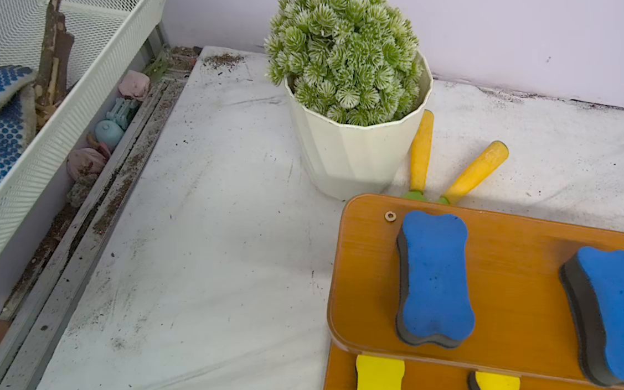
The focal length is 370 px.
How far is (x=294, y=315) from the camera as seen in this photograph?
347mm

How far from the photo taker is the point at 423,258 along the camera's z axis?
0.638ft

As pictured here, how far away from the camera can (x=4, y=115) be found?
0.865ft

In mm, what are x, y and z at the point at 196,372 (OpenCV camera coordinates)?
(-96, 143, 323)

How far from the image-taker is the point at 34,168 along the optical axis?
0.225 metres

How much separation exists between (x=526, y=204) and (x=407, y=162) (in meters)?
0.148

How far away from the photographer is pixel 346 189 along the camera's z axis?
1.288 ft

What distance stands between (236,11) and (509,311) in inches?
19.68

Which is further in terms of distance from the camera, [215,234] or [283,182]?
[283,182]

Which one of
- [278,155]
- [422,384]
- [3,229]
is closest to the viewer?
[3,229]

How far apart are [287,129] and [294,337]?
24.6 centimetres

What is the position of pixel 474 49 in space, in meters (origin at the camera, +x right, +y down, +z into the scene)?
(0.220, -0.181, 0.494)

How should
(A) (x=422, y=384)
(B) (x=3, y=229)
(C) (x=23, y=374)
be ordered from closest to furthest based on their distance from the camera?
1. (B) (x=3, y=229)
2. (A) (x=422, y=384)
3. (C) (x=23, y=374)

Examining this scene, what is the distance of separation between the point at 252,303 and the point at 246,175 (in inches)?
5.73

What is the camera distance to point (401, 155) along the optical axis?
36.8 cm

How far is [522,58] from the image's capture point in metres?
0.485

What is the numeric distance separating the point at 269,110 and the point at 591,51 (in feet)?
1.383

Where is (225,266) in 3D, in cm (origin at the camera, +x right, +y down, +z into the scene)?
(-8.3, 6.8, 37.9)

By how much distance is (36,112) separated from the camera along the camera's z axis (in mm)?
281

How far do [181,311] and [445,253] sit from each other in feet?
0.847

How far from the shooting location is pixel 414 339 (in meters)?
0.177

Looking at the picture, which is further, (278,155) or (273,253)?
(278,155)

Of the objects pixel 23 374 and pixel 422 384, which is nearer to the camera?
pixel 422 384
